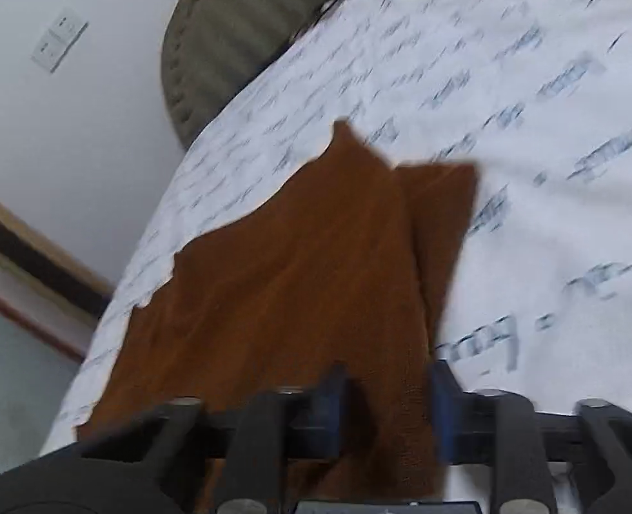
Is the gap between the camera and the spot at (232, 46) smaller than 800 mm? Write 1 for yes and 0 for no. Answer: 0
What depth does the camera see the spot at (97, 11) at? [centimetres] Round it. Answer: About 111 cm.
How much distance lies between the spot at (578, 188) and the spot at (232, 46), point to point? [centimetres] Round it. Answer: About 121 cm.
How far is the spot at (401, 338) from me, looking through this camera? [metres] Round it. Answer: About 0.16 m.
